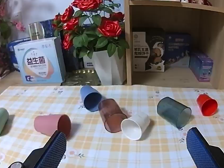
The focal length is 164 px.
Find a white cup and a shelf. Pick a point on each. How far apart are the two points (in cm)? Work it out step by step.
White cup: pixel (135, 125), depth ≈ 43.8 cm
Shelf: pixel (180, 4), depth ≈ 51.0 cm
Offset in the image plane ≈ 43.9 cm
Depth offset = 51.0 − 43.8 = 7.2 cm
Total distance = √(offset in the image plane² + depth offset²) = √(43.9² + 7.2²) = 44.5 cm
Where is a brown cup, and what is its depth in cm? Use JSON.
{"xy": [112, 115], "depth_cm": 43.5}
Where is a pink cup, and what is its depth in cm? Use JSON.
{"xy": [52, 123], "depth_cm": 40.8}
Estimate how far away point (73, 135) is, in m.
0.453
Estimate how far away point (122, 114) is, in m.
0.445
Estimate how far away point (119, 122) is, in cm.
45.1
